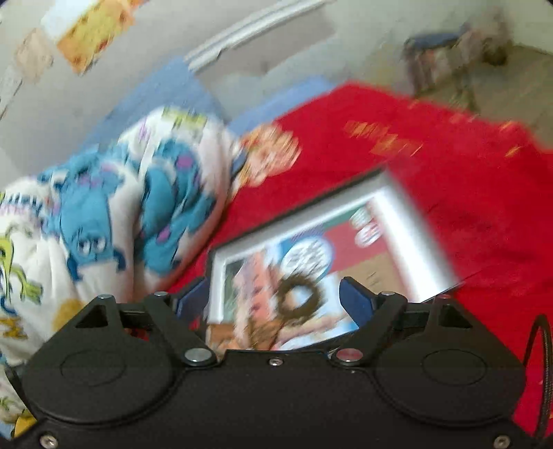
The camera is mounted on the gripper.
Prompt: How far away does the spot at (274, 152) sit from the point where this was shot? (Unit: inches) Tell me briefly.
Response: The spot at (274, 152) appears at a camera distance of 24.8 in.

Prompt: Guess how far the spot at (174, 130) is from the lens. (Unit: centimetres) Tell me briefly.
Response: The spot at (174, 130) lies at roughly 49.9 cm from the camera.

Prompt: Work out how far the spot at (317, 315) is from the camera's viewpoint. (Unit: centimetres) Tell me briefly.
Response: The depth of the spot at (317, 315) is 29.6 cm.

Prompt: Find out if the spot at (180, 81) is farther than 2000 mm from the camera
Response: Nope.

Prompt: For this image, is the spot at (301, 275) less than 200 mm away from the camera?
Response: Nope.

